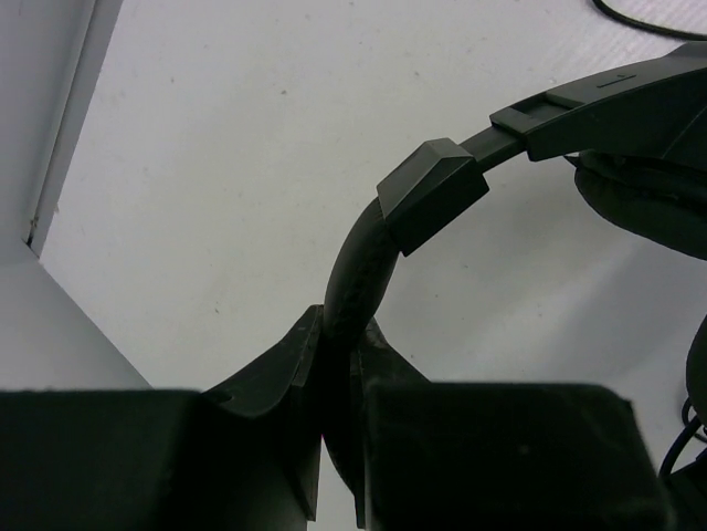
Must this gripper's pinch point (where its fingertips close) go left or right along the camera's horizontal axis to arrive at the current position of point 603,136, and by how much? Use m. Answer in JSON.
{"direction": "right", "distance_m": 0.062}

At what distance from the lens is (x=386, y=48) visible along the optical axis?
27.8 centimetres

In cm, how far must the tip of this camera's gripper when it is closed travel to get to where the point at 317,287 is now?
20.5

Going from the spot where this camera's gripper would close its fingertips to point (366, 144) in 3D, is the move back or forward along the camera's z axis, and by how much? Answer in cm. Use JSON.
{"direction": "forward", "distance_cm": 15.2}

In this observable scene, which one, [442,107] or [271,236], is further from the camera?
[271,236]

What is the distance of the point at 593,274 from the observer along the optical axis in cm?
26.4

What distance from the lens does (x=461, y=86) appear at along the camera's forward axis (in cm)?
26.6

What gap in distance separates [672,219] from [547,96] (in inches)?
1.67

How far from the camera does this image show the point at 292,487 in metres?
0.078

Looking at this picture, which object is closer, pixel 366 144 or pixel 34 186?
pixel 366 144

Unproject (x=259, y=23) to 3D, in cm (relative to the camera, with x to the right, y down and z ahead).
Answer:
(-6.6, -17.4, 30.9)

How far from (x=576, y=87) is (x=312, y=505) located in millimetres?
121

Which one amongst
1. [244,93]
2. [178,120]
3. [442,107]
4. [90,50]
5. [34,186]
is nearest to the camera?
[442,107]

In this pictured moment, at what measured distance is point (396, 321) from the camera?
332mm

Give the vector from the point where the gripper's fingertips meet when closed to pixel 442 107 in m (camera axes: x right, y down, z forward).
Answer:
(0.064, -0.117, 0.124)

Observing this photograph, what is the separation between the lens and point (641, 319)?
260mm

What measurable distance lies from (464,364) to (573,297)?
9.1cm

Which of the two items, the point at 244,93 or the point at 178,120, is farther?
the point at 178,120

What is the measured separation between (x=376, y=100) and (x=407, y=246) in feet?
0.720

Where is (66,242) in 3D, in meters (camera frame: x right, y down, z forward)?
(-0.316, -0.025, 0.478)

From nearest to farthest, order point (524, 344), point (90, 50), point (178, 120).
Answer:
1. point (524, 344)
2. point (178, 120)
3. point (90, 50)

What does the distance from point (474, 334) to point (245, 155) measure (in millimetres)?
224

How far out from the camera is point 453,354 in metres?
0.320

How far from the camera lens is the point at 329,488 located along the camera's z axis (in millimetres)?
414

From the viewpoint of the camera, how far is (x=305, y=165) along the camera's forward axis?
326 millimetres

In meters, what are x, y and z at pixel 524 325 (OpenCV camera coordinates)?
(0.118, 0.041, 0.292)

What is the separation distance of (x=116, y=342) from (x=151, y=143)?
9.43 inches
